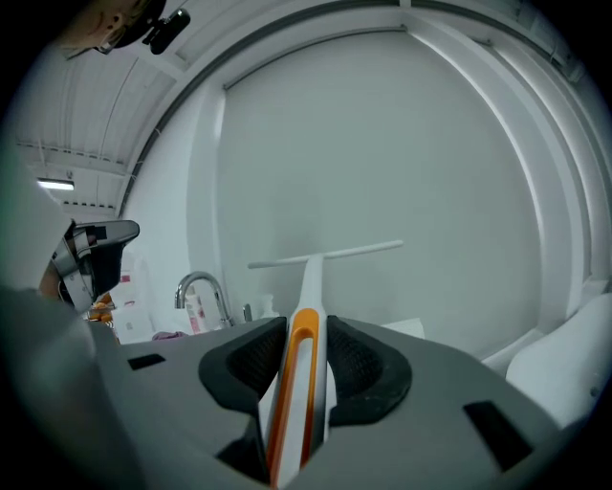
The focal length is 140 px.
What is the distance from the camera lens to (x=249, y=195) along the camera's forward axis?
585 mm

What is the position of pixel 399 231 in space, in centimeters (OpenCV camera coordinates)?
(28.0, -4.4, 39.6)

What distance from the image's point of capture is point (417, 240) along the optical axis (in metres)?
0.38

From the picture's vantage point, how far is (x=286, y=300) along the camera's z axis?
0.51 metres

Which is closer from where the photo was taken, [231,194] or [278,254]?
[278,254]

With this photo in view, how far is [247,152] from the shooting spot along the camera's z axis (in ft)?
1.98

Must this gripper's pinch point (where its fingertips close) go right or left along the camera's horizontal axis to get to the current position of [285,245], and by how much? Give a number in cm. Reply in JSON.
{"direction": "left", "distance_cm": 7.1}

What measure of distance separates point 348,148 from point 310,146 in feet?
0.48

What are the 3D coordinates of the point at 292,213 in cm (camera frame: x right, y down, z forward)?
(-5.4, -11.4, 51.3)

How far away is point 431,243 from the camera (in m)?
0.36

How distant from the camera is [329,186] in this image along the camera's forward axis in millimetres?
470

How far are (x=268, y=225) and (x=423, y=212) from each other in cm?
53.8

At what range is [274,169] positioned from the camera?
21.43 inches

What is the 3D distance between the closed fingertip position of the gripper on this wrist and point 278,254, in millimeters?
431

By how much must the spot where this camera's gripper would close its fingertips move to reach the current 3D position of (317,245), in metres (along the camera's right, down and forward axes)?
(0.043, -0.053, 0.372)

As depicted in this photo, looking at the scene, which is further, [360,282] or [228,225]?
[228,225]

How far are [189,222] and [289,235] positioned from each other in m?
0.46

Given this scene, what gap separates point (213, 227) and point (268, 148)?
0.46m

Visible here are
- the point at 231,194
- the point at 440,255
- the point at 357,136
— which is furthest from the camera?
the point at 231,194

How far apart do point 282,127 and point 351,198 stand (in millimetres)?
465

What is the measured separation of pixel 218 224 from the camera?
65.2cm

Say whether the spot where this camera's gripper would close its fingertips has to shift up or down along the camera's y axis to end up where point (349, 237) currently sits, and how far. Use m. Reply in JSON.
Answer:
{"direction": "up", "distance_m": 0.077}

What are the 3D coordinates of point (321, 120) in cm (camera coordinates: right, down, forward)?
(6.0, -51.3, 48.2)

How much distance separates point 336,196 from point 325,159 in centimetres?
15.2

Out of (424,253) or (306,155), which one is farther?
(306,155)

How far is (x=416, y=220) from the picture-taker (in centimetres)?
37.9

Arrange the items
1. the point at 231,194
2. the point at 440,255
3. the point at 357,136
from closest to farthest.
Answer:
the point at 440,255, the point at 357,136, the point at 231,194
